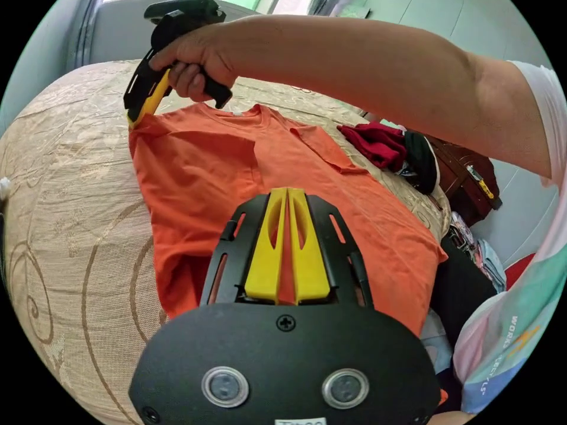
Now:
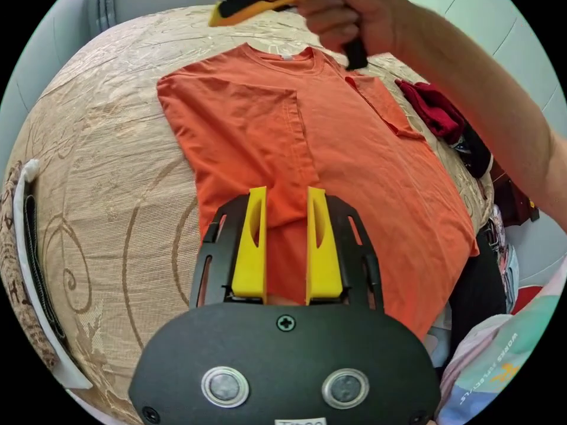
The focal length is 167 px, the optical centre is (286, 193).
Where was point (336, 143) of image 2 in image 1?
[283, 186]
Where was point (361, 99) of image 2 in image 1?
[304, 147]
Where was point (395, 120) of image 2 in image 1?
[338, 160]
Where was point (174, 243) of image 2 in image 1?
[132, 282]
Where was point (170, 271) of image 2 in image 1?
[129, 310]
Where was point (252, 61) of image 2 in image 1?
[207, 117]
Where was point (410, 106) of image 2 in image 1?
[352, 147]
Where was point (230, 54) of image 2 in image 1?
[188, 110]
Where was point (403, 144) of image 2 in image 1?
[347, 180]
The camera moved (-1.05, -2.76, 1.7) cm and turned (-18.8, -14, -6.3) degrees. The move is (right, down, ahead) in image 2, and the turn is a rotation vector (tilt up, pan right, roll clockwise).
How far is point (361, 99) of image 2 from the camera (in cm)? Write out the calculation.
Match in image 1: (304, 147)
Lens distortion: too large to triangulate
Depth by eye ≈ 40.1 cm
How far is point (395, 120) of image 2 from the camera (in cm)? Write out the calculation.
Match in image 1: (338, 160)
Lens distortion: too large to triangulate
Depth by eye ≈ 42.8 cm
